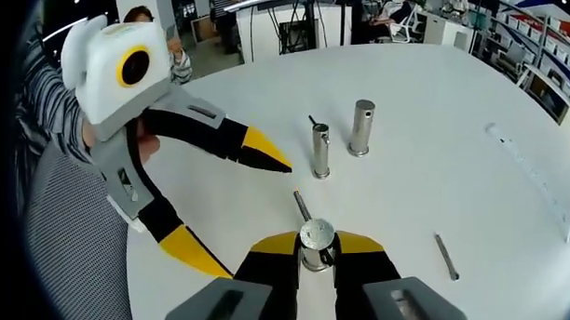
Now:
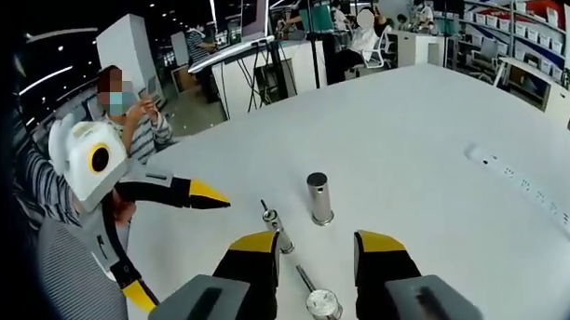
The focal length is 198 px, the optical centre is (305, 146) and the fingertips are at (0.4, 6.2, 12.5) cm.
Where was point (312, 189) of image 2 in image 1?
[359, 113]
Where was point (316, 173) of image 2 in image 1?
[364, 100]
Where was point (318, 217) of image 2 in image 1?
[355, 147]
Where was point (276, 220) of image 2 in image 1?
[326, 132]
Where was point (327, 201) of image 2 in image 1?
[368, 131]
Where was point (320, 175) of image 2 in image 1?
[368, 102]
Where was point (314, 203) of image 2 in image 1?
[356, 131]
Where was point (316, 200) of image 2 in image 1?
[359, 127]
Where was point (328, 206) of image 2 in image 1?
[367, 137]
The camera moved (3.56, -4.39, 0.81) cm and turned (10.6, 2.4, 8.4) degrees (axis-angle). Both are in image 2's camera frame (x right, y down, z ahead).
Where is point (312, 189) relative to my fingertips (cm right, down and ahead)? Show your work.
Match in image 1: (359, 113)
Lens distortion: small
Corrected for the turn = (359, 113) rotated by (-10.6, -2.4, -8.4) degrees = (347, 143)
Disparity in y = 143 - 189 = -46 px
Pixels from centre = 143 - 146 = -3 px
Depth = (focal length * move down - pixels from centre * move ahead) / disparity = (198 * (-4.39) - (-3) * 0.81) / (-46) = (-869.22 - (-2.43)) / (-46) = -866.79 / (-46) = 18.8 cm
Right of the camera = (x - centre x) * depth / focal length = (312 - 305) * 18.8 / 198 = 0.7 cm
Down from the camera = (y - centre y) * depth / focal length = (189 - 146) * 18.8 / 198 = 4.1 cm
From the fingertips = (right, down, depth) - fingertips = (0.7, 4.1, 18.8) - (0.4, 6.2, 12.5) = (0.3, -2.1, 6.3) cm
Between the fingers? no
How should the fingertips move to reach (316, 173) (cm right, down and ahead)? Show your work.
Match in image 1: (364, 100)
Lens distortion: small
Corrected for the turn = (364, 100) rotated by (-10.6, -2.4, -8.4) degrees = (349, 130)
Disparity in y = 130 - 173 = -43 px
Pixels from centre = 130 - 146 = -16 px
Depth = (focal length * move down - pixels from centre * move ahead) / disparity = (198 * (-4.39) - (-16) * 0.81) / (-43) = (-869.22 - (-12.96)) / (-43) = -856.26 / (-43) = 19.9 cm
Right of the camera = (x - centre x) * depth / focal length = (316 - 305) * 19.9 / 198 = 1.1 cm
Down from the camera = (y - centre y) * depth / focal length = (173 - 146) * 19.9 / 198 = 2.7 cm
From the fingertips = (right, down, depth) - fingertips = (1.1, 2.7, 19.9) - (0.4, 6.2, 12.5) = (0.7, -3.5, 7.4) cm
Between the fingers? no
